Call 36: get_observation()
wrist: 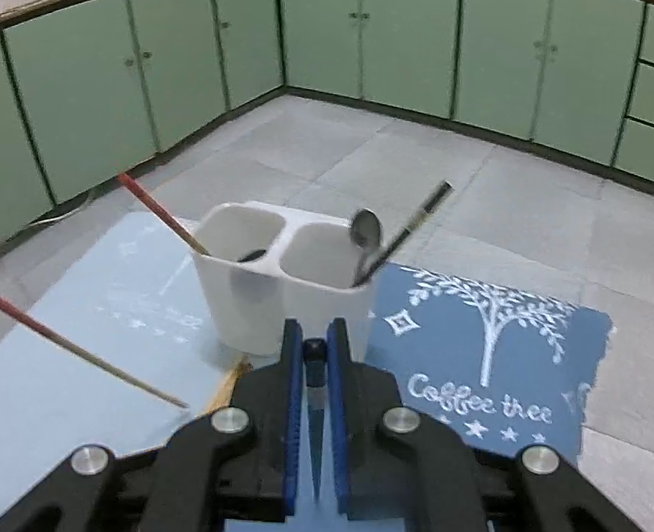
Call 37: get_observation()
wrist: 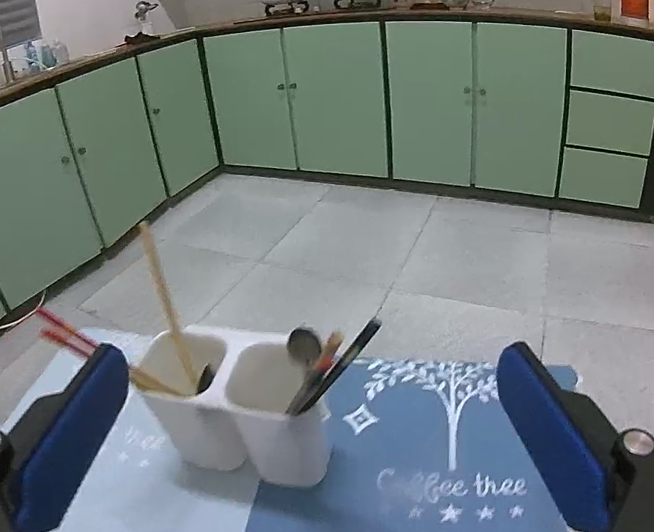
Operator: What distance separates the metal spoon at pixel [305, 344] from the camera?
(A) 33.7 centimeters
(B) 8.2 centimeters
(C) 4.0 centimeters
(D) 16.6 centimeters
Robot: A
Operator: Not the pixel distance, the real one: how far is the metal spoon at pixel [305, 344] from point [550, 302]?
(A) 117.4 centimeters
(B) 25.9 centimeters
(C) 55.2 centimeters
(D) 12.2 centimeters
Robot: A
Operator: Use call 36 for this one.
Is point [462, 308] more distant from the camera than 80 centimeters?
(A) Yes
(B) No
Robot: B
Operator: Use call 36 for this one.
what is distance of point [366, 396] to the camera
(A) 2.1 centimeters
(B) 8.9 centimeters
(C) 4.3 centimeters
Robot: B
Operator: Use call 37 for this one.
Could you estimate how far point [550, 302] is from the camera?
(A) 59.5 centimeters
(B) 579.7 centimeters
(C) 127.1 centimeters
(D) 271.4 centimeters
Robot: C
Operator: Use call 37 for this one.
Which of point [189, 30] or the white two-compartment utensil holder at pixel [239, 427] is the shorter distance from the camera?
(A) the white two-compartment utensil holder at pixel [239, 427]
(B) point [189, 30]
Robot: A
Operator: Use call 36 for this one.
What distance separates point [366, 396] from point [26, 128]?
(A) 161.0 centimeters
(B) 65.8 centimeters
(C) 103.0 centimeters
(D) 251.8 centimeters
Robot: A
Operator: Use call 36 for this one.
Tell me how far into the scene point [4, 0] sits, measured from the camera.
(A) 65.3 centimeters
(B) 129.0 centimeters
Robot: B
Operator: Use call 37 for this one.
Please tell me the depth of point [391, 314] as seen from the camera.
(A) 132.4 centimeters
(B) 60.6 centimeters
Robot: A
